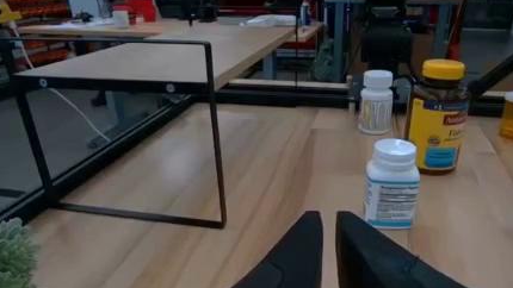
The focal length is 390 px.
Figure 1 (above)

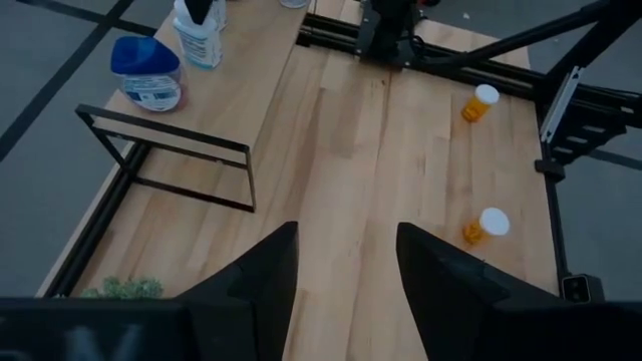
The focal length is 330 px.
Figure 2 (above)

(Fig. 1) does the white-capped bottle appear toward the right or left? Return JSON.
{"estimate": "right"}
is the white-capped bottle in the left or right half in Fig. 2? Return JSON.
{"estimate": "left"}
